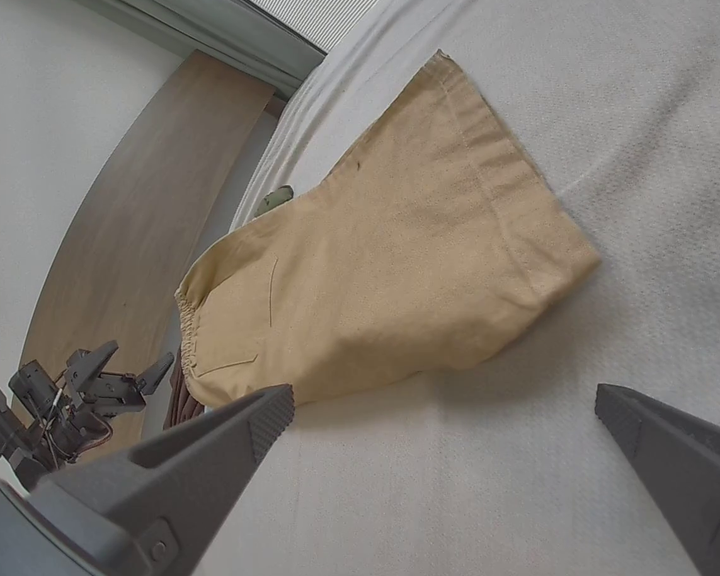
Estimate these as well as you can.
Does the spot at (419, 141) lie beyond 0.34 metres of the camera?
no
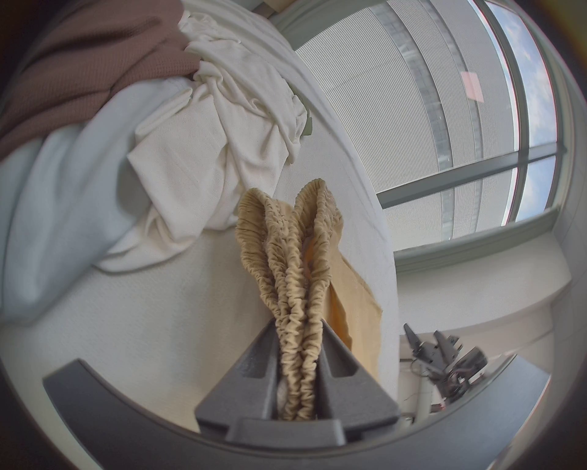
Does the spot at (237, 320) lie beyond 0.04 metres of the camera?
yes
